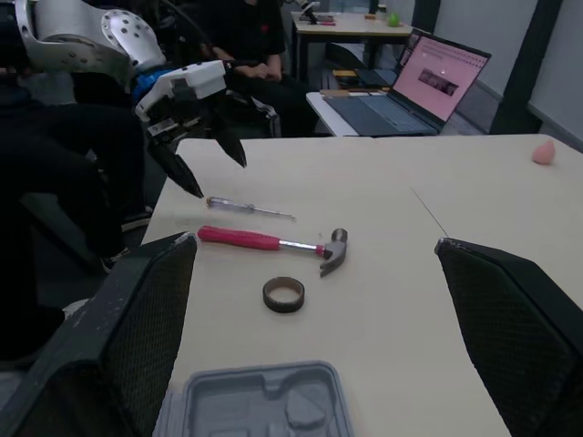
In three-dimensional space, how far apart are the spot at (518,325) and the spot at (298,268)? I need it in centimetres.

34.1 centimetres.

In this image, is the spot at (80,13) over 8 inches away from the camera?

Yes.

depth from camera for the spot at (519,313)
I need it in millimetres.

68 millimetres.

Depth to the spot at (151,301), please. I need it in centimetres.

7.0 centimetres.

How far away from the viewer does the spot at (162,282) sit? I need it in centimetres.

7.6 centimetres.

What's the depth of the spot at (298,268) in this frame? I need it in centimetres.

40.6 centimetres.

